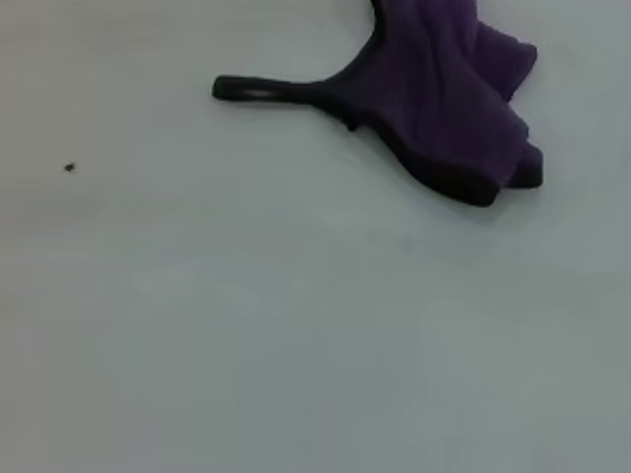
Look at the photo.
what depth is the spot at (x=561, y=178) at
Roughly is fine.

It's roughly 580 mm from the lens.

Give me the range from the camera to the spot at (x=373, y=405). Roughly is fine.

519 mm or so.

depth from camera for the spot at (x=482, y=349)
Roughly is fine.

Its depth is about 532 mm.

